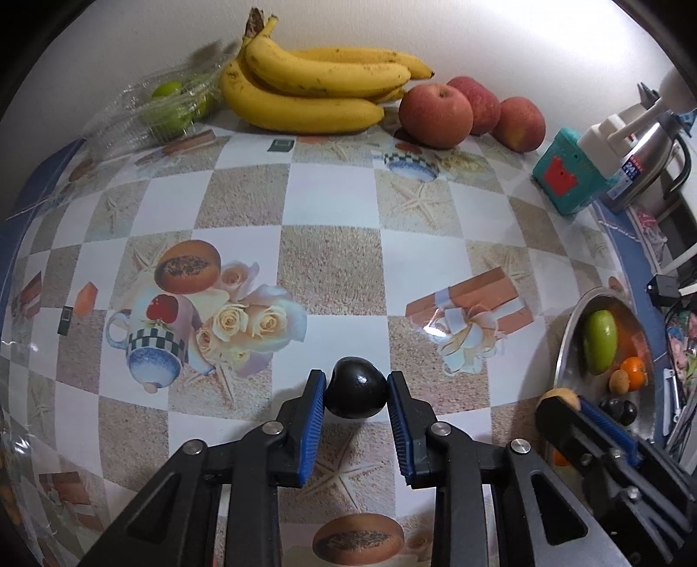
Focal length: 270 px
**What is the distance between the camera and the dark plum at pixel x=357, y=394? Give it in cm.**
10.9 cm

**Guess how far the checkered tablecloth at pixel x=330, y=204 is from the lens. Give it in cm.**
18.0 cm

**What's the depth of the spot at x=137, y=358 in this frame? Give it in cm.**
12.8 cm

**Estimate the distance between the camera and the spot at x=157, y=384. Give it in cm.**
12.6 cm

**Tell me whether the spot at x=545, y=167 is closer to the camera than the spot at x=266, y=255. Yes or no?**
No

**Is the camera closer to the spot at x=432, y=99 than to the spot at x=542, y=114? Yes or no?**
Yes

